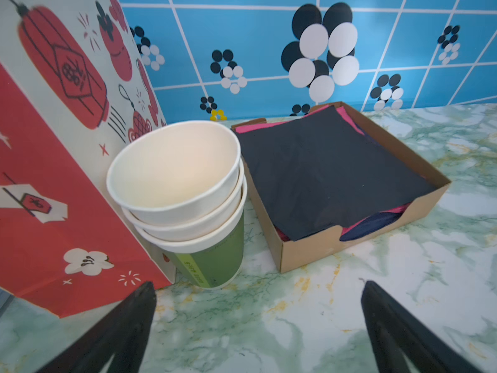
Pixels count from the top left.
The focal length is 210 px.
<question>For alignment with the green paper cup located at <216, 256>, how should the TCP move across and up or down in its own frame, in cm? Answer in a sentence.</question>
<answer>Move 3.0 centimeters left and 4.3 centimeters down.</answer>
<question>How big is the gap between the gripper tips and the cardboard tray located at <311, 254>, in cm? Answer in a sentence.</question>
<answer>It measures 14.2 centimeters.</answer>
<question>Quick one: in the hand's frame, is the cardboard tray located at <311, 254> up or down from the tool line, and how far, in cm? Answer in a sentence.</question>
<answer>It's 8.2 centimeters down in the gripper's frame.</answer>
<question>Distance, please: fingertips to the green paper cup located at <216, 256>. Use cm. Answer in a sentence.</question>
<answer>Distance is 7.9 centimeters.</answer>
